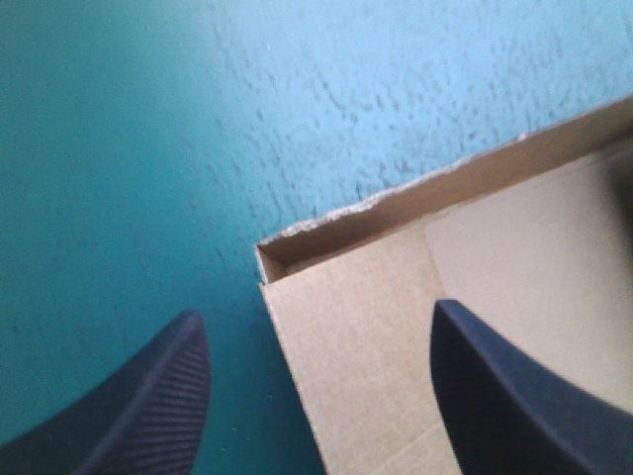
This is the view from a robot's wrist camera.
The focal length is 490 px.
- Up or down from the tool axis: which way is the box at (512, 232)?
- down
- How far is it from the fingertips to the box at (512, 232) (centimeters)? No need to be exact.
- 24 centimeters
